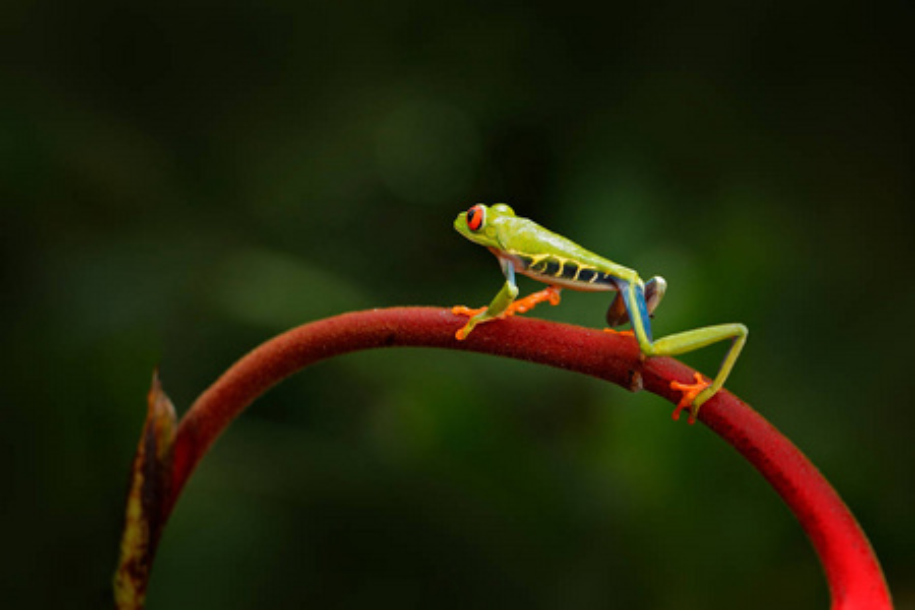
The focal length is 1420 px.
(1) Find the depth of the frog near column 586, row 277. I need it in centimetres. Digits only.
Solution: 32.9
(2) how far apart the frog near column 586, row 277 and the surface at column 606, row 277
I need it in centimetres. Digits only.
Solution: 0.5
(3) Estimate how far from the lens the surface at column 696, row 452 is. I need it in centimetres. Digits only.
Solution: 47.6
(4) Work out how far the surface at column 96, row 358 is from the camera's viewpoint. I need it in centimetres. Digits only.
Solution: 46.7
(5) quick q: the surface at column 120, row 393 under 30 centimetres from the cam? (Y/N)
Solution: N.
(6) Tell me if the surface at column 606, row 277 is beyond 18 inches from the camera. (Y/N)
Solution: N.
